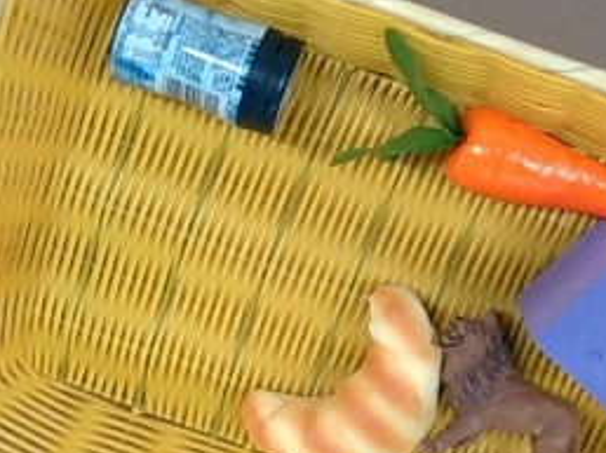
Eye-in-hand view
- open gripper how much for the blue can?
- 1.7 inches
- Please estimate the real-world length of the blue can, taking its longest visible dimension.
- 3.1 inches
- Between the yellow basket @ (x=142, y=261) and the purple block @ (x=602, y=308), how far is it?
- 9.4 inches
